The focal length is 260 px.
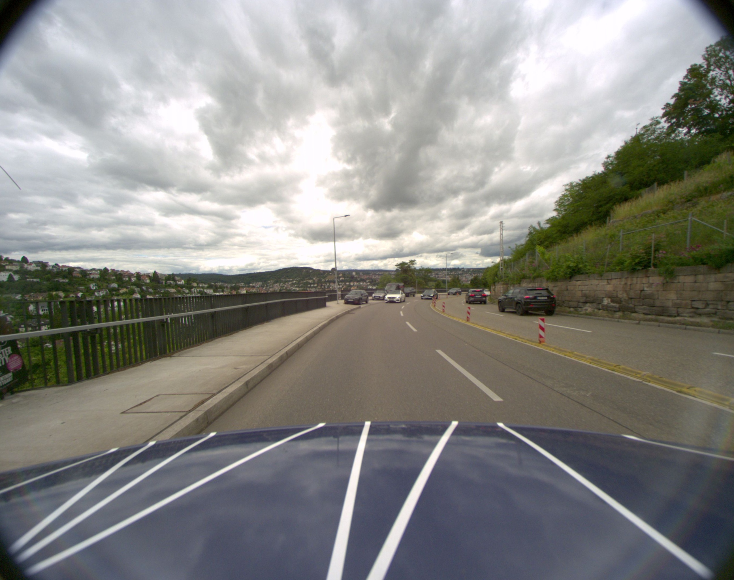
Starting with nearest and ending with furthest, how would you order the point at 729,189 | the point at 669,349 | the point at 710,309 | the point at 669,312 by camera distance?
the point at 669,349 < the point at 710,309 < the point at 669,312 < the point at 729,189

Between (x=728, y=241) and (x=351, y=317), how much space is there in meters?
14.7

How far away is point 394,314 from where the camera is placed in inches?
686

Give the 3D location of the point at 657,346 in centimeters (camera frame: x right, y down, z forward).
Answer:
(781, 145, 695)

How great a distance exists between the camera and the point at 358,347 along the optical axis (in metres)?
7.65

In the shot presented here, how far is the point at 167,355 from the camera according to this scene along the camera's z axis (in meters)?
5.89

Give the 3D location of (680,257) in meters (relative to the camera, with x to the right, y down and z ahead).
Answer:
(10.81, -1.22, 8.92)

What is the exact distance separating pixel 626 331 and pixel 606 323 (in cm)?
224

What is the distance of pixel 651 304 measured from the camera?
10.0 meters

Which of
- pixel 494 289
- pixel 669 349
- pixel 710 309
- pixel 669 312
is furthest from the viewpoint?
pixel 494 289

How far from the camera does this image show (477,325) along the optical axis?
1172 centimetres

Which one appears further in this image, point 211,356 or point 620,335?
point 620,335

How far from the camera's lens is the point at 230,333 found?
8.56 metres

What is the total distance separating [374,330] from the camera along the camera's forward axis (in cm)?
1066

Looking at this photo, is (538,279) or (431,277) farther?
(431,277)

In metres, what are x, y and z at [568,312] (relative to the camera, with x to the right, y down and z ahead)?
(11.19, 1.08, 14.40)

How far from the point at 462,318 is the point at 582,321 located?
5429 mm

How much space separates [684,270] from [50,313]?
16.6 metres

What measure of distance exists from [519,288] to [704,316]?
12.7 meters

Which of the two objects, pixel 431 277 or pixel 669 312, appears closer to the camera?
pixel 669 312

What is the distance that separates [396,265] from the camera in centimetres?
6727

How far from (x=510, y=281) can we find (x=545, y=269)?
15.6 feet

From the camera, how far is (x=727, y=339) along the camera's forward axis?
296 inches
